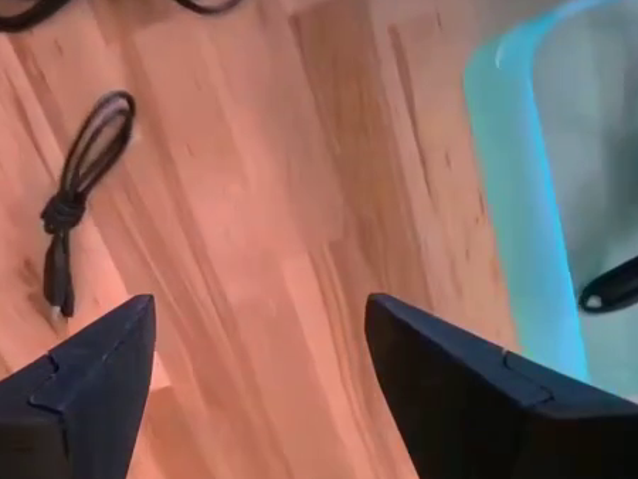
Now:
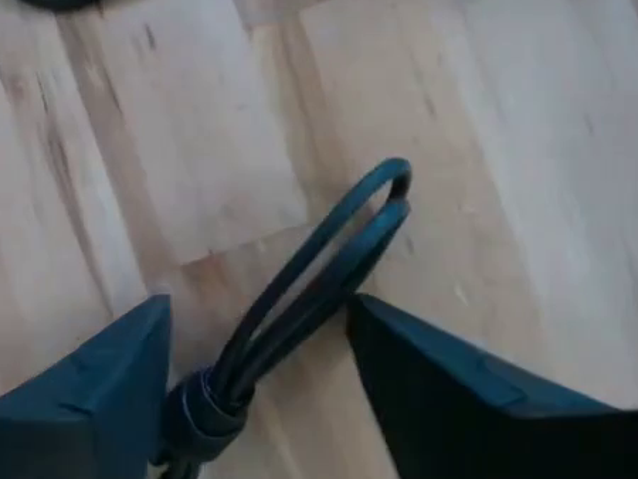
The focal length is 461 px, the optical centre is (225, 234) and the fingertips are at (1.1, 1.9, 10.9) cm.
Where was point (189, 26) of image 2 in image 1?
[77, 41]
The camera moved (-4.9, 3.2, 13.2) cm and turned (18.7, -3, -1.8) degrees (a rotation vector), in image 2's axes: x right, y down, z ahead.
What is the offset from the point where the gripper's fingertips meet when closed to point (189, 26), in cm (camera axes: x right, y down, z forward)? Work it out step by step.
Same point in image 1: (77, 41)
Lens distortion: small
With the camera's turn undone = (77, 41) rotated by (-18.7, 3, 1.8) degrees = (117, 199)
Disparity in y = 199 − 26 = 173 px
Pixels from centre = 199 − 234 = -35 px
Depth = (focal length × move down − pixels from centre × move ahead) ÷ disparity = (461 × 3.2 − (-35) × 13.2) ÷ 173 = (1475.2 − (-462)) ÷ 173 = 1937.2 ÷ 173 = 11.2 cm
Right of the camera = (x − centre x) × depth ÷ focal length = (189 − 225) × 11.2 ÷ 461 = -0.9 cm
Down from the camera = (y − centre y) × depth ÷ focal length = (26 − 234) × 11.2 ÷ 461 = -5.1 cm
From the fingertips = (right, down, depth) − fingertips = (-0.9, -5.1, 11.2) − (1.1, 1.9, 10.9) = (-2.0, -7.0, 0.3) cm
Between the fingers? no
